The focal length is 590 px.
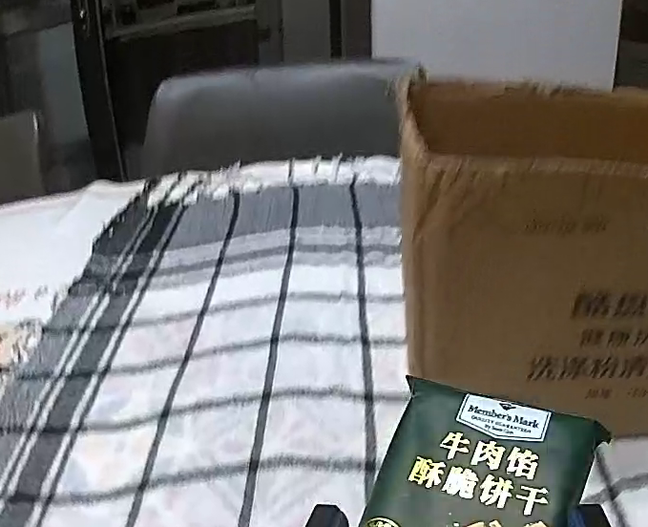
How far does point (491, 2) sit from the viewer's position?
1.237m

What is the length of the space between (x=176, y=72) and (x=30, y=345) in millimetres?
3177

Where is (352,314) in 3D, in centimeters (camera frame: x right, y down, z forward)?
(1.9, 3.4, 39.3)

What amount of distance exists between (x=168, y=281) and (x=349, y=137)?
33.0 cm

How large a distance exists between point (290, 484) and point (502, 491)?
0.589 ft

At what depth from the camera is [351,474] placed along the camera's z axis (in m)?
0.270

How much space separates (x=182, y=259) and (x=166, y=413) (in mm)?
195

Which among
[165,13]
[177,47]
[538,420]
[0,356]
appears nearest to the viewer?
[538,420]

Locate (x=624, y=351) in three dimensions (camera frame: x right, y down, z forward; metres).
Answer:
(0.132, 0.037, 0.233)

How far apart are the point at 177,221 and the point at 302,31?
106.3cm

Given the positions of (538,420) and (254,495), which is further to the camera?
(254,495)

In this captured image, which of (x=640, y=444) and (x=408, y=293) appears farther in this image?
(x=640, y=444)

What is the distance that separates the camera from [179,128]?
733 mm

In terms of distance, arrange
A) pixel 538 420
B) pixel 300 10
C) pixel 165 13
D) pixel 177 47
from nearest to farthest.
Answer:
pixel 538 420
pixel 300 10
pixel 177 47
pixel 165 13

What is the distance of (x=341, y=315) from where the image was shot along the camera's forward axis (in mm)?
394

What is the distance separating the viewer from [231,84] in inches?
28.76

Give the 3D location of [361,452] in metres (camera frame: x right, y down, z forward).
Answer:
(0.017, 0.094, 0.282)

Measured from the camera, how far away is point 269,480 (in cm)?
27.3

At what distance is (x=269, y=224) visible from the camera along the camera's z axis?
1.768ft

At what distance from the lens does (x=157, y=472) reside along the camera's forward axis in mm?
286

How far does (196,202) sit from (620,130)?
0.430 metres

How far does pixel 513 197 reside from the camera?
20.3cm

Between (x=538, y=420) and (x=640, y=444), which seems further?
(x=640, y=444)
